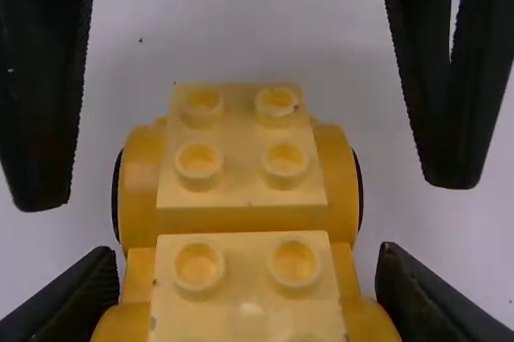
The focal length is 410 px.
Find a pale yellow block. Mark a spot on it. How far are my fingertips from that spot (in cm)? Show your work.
Where the fingertips would meet: at (245, 268), depth ≈ 9.5 cm
Pale yellow block: at (242, 202), depth ≈ 7.9 cm
Ahead = object depth - fingertip depth = 7.9 - 9.5 = -1.6 cm
Right of the fingertips ≈ -0.1 cm
Down from the fingertips ≈ -1.8 cm
Total distance = √(ahead² + right² + down²) = √((-1.6)² + (-0.1)² + (-1.8)²) = 2.4 cm
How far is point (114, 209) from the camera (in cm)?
9.8
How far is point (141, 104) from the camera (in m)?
0.15
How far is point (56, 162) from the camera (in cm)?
8.3
